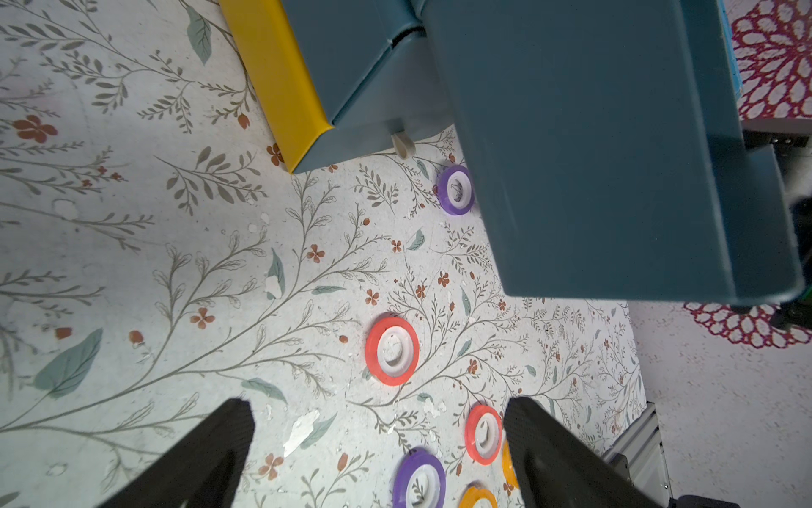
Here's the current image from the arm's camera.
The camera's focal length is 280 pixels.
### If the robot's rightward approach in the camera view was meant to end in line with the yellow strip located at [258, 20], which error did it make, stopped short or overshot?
Overshot.

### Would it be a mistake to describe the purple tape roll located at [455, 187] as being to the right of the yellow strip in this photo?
No.

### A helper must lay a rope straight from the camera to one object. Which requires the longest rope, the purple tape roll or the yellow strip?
The purple tape roll.

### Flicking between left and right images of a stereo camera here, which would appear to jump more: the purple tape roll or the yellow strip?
The yellow strip.

